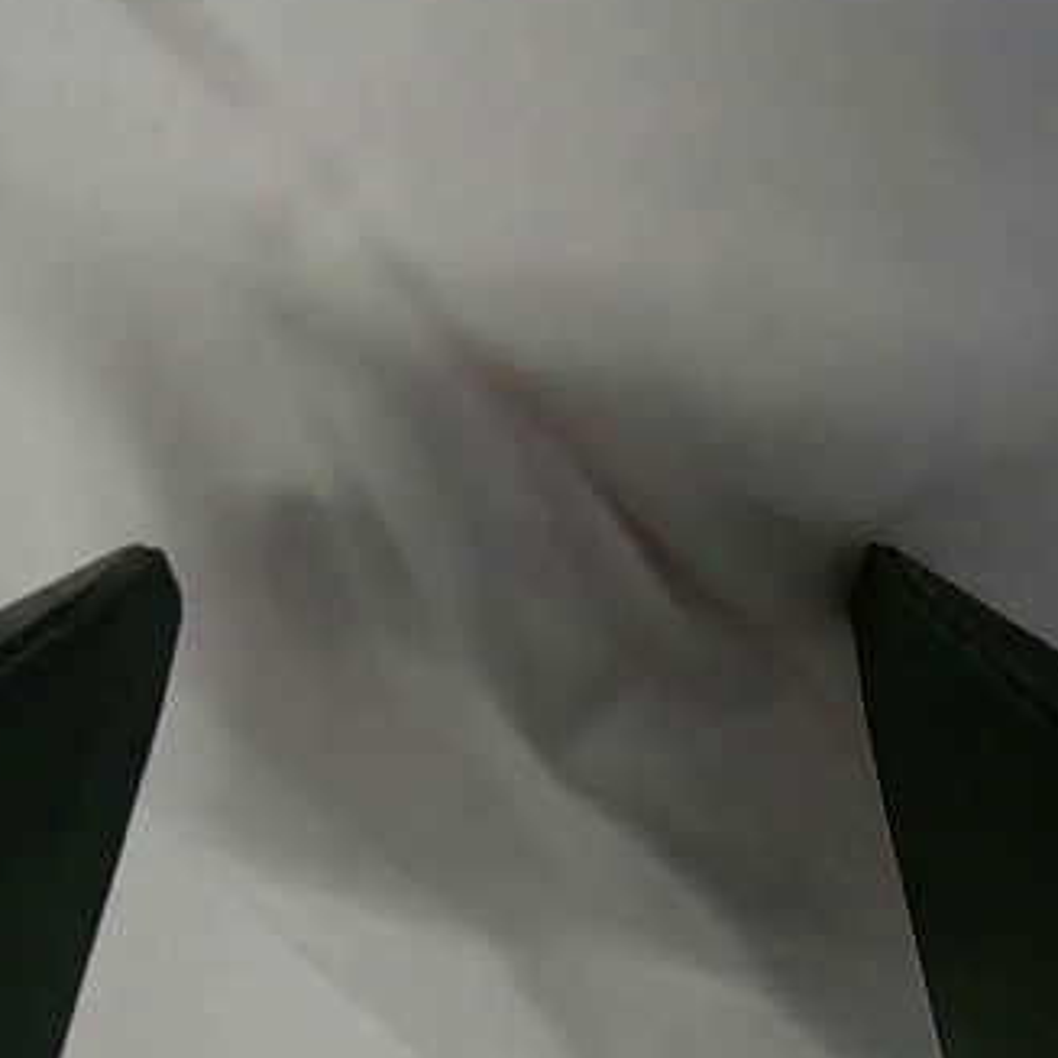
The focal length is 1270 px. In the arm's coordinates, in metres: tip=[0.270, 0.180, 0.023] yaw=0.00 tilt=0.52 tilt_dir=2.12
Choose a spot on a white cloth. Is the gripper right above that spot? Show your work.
White cloth: at (988, 108)
Where the gripper would land: (544, 529)
Offset right in the image ~ 0.045 m
Offset up in the image ~ 0.056 m
Image right, in the arm's axes = (cos(yaw), sin(yaw)) = (cos(0.00), sin(0.00)) = (1.000, 0.000)
Image up, in the arm's axes = (-sin(yaw), cos(yaw)) = (0.000, 1.000)
Move = offset right * image right + offset up * image up = 0.045 * (1.000, 0.000) + 0.056 * (0.000, 1.000) = (0.045, 0.056) m
Target = tip + move = (0.270, 0.180) + (0.045, 0.056) = (0.315, 0.236) m
Distance to move = sqrt(0.045**2 + 0.056**2) = 0.072 m
Lined up (within 0.02 m)? 0.072 >= 0.02, so no
